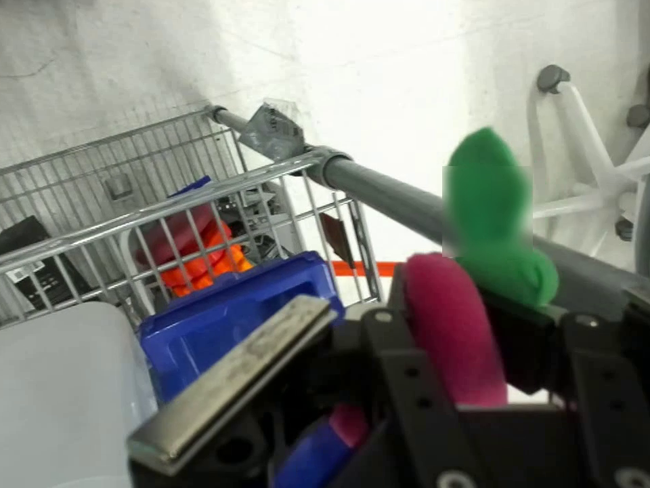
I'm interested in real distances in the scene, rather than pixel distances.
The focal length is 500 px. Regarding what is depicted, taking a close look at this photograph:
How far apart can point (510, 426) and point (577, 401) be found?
0.013m

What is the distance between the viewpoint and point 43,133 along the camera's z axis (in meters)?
1.006

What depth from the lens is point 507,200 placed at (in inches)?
6.55

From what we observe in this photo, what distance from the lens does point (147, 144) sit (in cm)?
105.9

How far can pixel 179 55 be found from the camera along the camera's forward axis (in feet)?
3.414

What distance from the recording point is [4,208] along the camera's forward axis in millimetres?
1004

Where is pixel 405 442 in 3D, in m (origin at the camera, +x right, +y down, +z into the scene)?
(0.012, 0.031, 0.076)

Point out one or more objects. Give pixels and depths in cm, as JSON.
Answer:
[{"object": "magenta-purple toy", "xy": [447, 325], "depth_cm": 12.2}]

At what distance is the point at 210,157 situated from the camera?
1.101m

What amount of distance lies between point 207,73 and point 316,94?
0.245 metres

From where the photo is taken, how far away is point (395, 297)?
0.149 m

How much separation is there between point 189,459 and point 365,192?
0.813 feet

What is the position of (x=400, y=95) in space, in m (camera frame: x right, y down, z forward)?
(0.186, -0.363, 1.214)

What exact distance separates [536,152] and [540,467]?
1.455 meters

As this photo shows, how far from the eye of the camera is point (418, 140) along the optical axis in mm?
1264

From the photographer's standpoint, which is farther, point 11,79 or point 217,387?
point 11,79

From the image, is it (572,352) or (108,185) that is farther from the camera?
(108,185)

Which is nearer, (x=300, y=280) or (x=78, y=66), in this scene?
(x=300, y=280)
